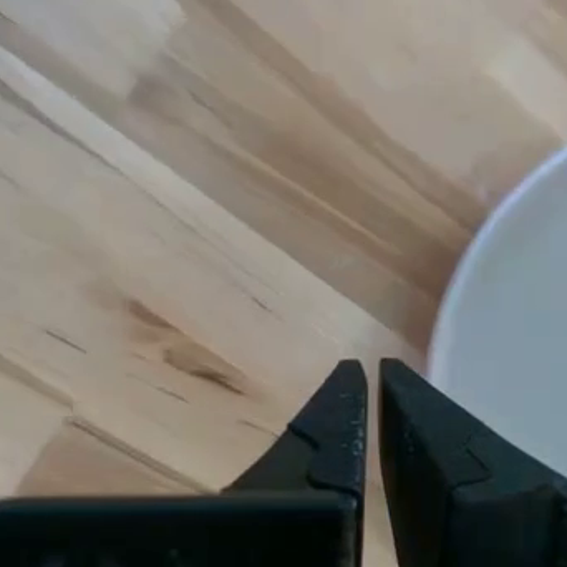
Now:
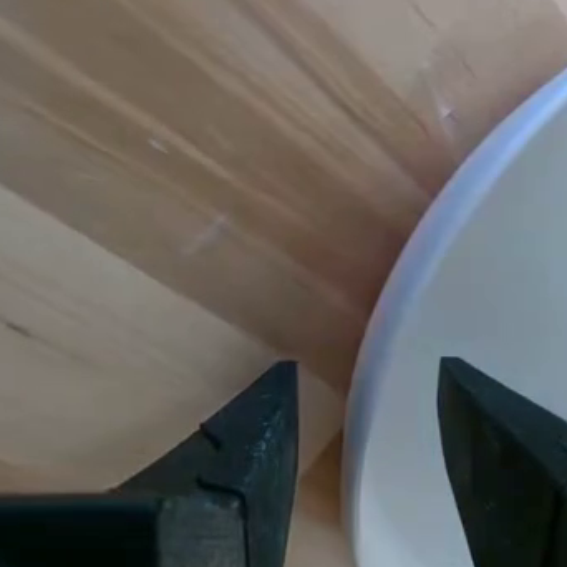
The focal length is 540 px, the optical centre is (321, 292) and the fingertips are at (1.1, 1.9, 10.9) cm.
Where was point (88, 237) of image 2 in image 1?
[292, 258]
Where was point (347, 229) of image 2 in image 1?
[428, 258]
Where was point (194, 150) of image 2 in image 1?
[343, 215]
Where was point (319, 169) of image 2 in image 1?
[409, 225]
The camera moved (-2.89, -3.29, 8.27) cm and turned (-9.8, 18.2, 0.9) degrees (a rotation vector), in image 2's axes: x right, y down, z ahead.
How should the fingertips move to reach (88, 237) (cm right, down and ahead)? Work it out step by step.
Match in image 1: (292, 258)
Lens distortion: small
Without the rotation = (292, 258) rotated by (9.8, -18.2, -0.9) degrees = (106, 158)
Shift in y = 158 - 237 = -79 px
Pixels from centre = 158 - 292 = -134 px
Depth = (focal length * move down - pixels from centre * move ahead) / shift = (540 * (-3.29) - (-134) * 8.27) / (-79) = (-1776.6 - (-1108.18)) / (-79) = -668.42 / (-79) = 8.5 cm
Right of the camera = (x - centre x) * depth / focal length = (88 - 321) * 8.5 / 540 = -3.7 cm
Down from the camera = (y - centre y) * depth / focal length = (237 - 292) * 8.5 / 540 = -0.9 cm
From the fingertips = (right, down, depth) - fingertips = (-3.7, -0.9, 8.5) - (1.1, 1.9, 10.9) = (-4.8, -2.8, -2.4) cm
Would the fingertips close on that exact spot? no
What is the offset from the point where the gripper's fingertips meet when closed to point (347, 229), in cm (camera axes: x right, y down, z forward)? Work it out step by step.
Match in image 1: (428, 258)
Lens distortion: small
Without the rotation = (428, 258) rotated by (9.8, -18.2, -0.9) degrees = (254, 163)
Shift in x = 254 - 347 = -93 px
Pixels from centre = 254 - 321 = -67 px
Depth = (focal length * move right - pixels from centre * move ahead) / shift = (540 * (-2.89) - (-67) * 8.27) / (-93) = (-1560.6 - (-554.09)) / (-93) = -1006.51 / (-93) = 10.8 cm
Right of the camera = (x - centre x) * depth / focal length = (347 - 321) * 10.8 / 540 = 0.5 cm
Down from the camera = (y - centre y) * depth / focal length = (229 - 292) * 10.8 / 540 = -1.3 cm
From the fingertips = (right, down, depth) - fingertips = (0.5, -1.3, 10.8) - (1.1, 1.9, 10.9) = (-0.6, -3.2, -0.1) cm
Would the fingertips close on that exact spot? no
